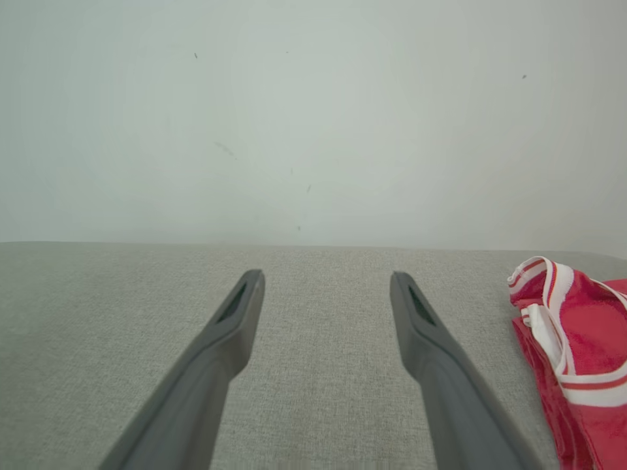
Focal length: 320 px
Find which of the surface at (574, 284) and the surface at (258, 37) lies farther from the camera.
The surface at (258, 37) is further.
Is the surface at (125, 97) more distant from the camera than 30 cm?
Yes.
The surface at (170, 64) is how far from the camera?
About 61 cm.
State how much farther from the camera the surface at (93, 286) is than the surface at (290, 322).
8 cm behind.
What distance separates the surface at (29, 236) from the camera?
83 cm, roughly.
